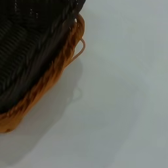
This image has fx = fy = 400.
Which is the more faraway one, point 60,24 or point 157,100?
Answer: Point 157,100.
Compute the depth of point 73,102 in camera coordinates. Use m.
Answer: Roughly 0.501 m.
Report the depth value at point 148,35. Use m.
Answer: Roughly 0.567 m.
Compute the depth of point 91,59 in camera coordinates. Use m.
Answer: Roughly 0.537 m.
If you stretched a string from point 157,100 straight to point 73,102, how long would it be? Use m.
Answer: Roughly 0.106 m.
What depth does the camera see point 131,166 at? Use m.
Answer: Roughly 0.465 m.
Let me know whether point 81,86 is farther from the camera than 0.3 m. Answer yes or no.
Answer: Yes.
